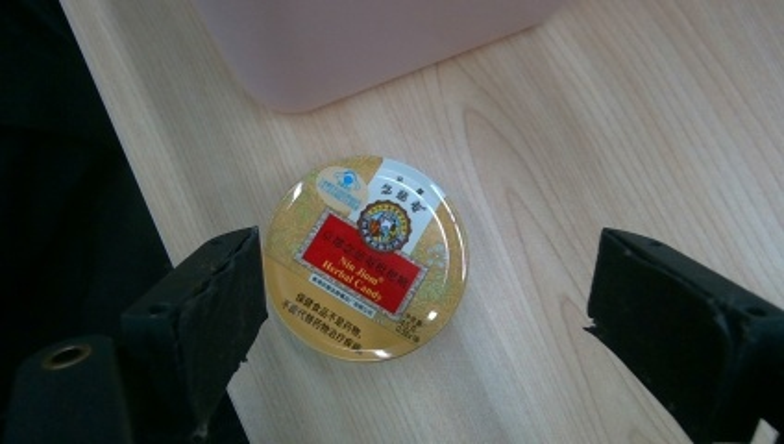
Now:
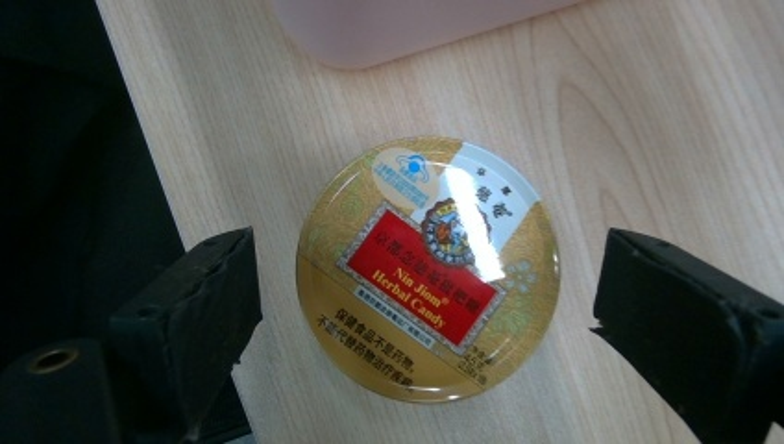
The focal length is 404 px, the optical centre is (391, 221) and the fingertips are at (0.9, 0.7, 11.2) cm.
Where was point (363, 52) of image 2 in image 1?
[307, 97]
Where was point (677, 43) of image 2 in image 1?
[550, 73]
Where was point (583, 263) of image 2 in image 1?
[497, 248]
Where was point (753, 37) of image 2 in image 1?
[606, 66]
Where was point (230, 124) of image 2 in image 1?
[205, 163]
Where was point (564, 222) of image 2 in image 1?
[479, 216]
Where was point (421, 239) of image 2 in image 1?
[358, 233]
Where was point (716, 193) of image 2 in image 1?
[596, 183]
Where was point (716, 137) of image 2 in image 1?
[590, 141]
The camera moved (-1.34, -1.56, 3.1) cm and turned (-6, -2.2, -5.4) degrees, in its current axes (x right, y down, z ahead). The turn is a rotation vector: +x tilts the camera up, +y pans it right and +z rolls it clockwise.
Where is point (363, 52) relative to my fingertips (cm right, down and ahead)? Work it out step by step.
Same point in image 1: (307, 97)
Lens distortion: small
With the camera's turn undone = (307, 97) rotated by (6, 2.2, 5.4) degrees = (334, 43)
Disparity in x = 334 − 363 = -29 px
Pixels from centre = 334 − 391 = -57 px
Depth = (focal length × move right − pixels from centre × move ahead) ÷ disparity = (404 × (-1.34) − (-57) × 3.1) ÷ (-29) = (-541.36 − (-176.7)) ÷ (-29) = -364.66 ÷ (-29) = 12.6 cm
Right of the camera = (x − centre x) × depth ÷ focal length = (363 − 391) × 12.6 ÷ 404 = -0.9 cm
Down from the camera = (y − centre y) × depth ÷ focal length = (52 − 221) × 12.6 ÷ 404 = -5.3 cm
From the fingertips = (right, down, depth) − fingertips = (-0.9, -5.3, 12.6) − (0.9, 0.7, 11.2) = (-1.8, -6.0, 1.4) cm
If I closed now, would that point be between the fingertips? no
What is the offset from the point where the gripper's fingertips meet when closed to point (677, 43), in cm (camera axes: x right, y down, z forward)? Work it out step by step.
Same point in image 1: (550, 73)
Lens distortion: small
With the camera's turn undone = (550, 73) rotated by (6, 2.2, 5.4) degrees = (592, 38)
Disparity in x = 592 − 677 = -85 px
Pixels from centre = 592 − 391 = 201 px
Depth = (focal length × move right − pixels from centre × move ahead) ÷ disparity = (404 × (-1.34) − 201 × 3.1) ÷ (-85) = (-541.36 − 623.1) ÷ (-85) = -1164.46 ÷ (-85) = 13.7 cm
Right of the camera ≈ 9.9 cm
Down from the camera ≈ -6.1 cm
From the fingertips = (right, down, depth) − fingertips = (9.9, -6.1, 13.7) − (0.9, 0.7, 11.2) = (9.0, -6.8, 2.5) cm
If I closed now, would that point be between the fingertips? no
